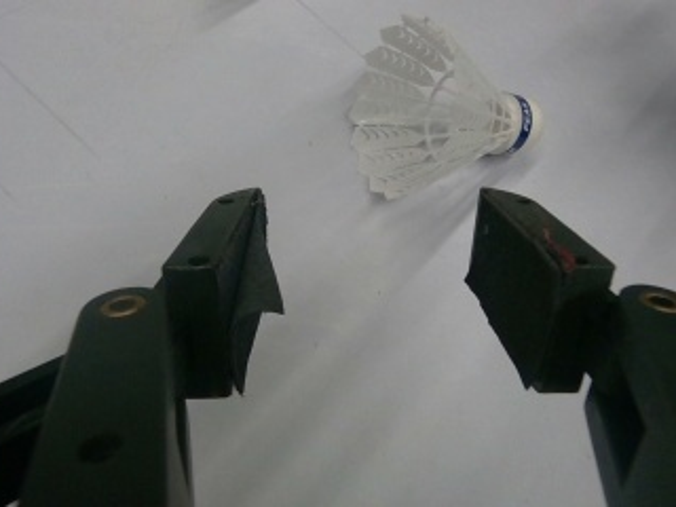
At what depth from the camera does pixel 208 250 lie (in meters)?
0.082

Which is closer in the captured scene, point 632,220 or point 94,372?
point 94,372

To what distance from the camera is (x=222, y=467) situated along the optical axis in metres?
0.146

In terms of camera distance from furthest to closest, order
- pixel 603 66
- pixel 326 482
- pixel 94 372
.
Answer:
pixel 603 66 > pixel 326 482 > pixel 94 372

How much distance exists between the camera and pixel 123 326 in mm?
71

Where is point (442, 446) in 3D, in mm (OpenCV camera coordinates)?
(37, 68, 160)

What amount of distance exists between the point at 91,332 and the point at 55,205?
0.388 ft

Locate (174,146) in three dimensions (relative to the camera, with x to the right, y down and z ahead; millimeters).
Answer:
(-64, -42, 182)

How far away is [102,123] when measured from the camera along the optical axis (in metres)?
0.180

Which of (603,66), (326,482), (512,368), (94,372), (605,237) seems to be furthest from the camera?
(603,66)

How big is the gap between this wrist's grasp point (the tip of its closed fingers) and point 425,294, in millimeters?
79

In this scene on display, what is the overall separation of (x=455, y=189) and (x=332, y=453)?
118 millimetres

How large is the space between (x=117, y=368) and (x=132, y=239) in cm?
11.4

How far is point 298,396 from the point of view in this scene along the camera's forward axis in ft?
0.517

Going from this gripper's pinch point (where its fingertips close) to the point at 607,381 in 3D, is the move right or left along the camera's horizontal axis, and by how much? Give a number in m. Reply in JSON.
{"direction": "right", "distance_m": 0.037}

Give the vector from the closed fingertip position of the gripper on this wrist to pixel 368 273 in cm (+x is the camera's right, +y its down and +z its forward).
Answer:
(0.5, 1.2, 7.1)

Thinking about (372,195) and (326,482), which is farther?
(372,195)

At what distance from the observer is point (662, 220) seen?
0.214 m

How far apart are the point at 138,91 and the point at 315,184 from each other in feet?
0.267

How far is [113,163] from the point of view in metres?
0.175

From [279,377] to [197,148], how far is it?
9.5cm

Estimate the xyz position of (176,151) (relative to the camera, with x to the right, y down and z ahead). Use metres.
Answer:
(-0.063, -0.040, 0.181)

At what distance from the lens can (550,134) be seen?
0.220 metres

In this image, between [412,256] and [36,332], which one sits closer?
[36,332]

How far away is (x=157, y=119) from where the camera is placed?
0.185 m

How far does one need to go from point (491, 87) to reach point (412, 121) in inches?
1.49

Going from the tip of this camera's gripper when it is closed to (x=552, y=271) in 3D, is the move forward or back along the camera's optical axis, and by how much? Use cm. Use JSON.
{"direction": "back", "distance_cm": 2.9}
